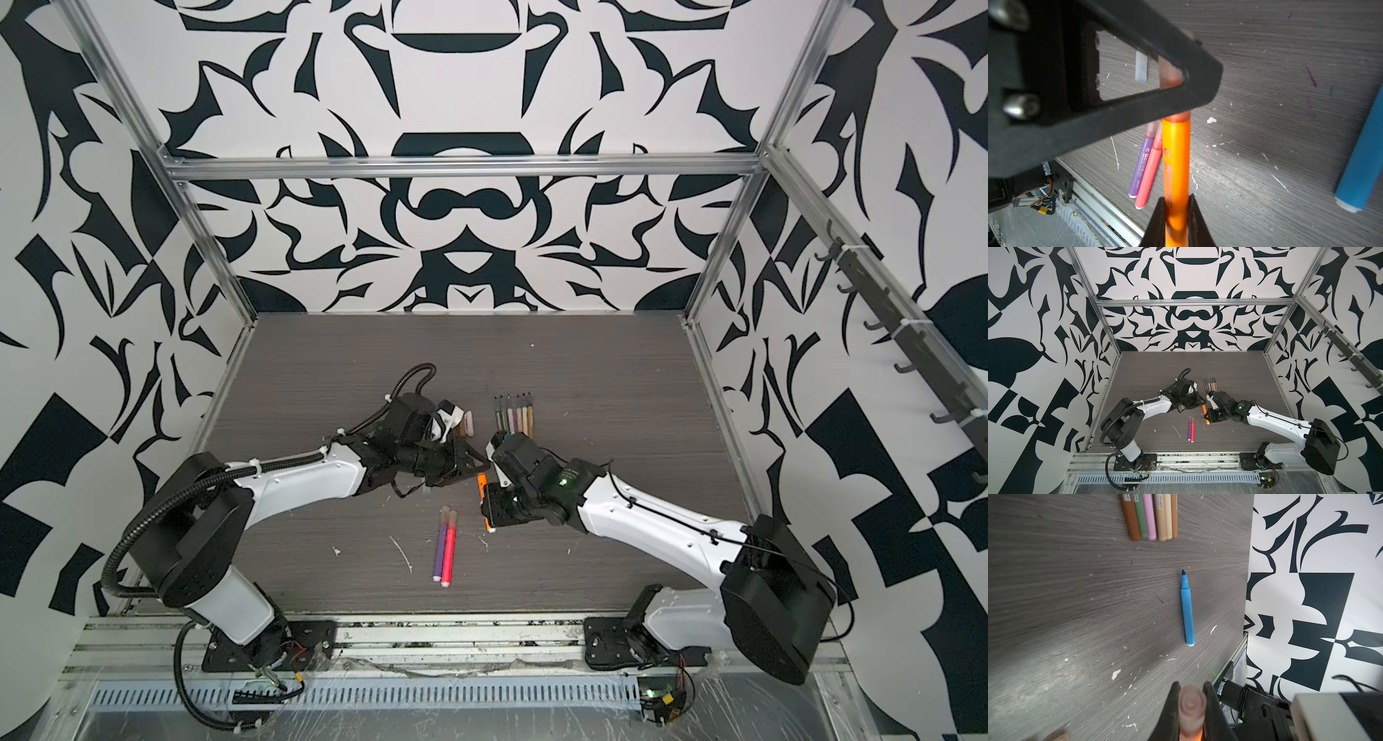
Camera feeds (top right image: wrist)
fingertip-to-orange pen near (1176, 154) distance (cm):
4
